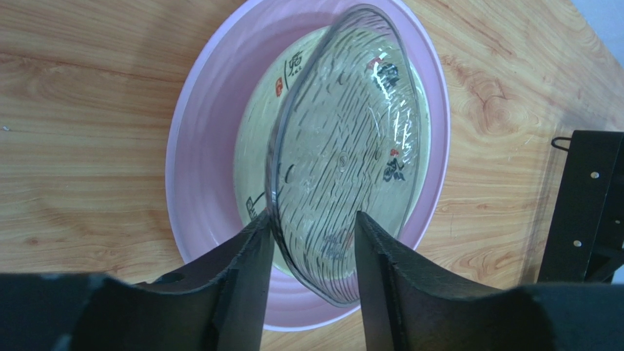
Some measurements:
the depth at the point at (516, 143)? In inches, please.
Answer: Approximately 14.9 inches.
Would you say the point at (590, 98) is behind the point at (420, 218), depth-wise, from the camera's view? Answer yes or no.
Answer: Yes.
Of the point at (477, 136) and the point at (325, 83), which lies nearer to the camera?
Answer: The point at (325, 83).
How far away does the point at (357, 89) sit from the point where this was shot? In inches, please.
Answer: Approximately 6.2 inches.
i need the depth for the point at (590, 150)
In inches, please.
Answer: Approximately 16.4 inches.
